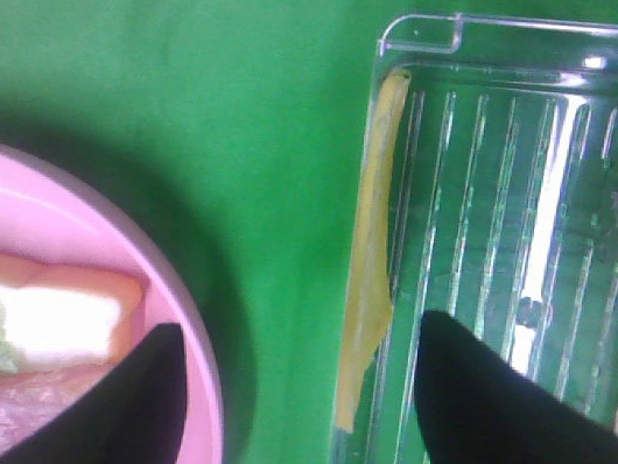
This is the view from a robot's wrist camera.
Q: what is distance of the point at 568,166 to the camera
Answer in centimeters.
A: 21cm
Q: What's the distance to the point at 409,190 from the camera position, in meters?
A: 0.21m
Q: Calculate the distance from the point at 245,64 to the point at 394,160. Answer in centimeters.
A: 6cm
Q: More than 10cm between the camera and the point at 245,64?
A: yes
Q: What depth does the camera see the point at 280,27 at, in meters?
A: 0.20m
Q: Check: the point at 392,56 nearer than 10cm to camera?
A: no
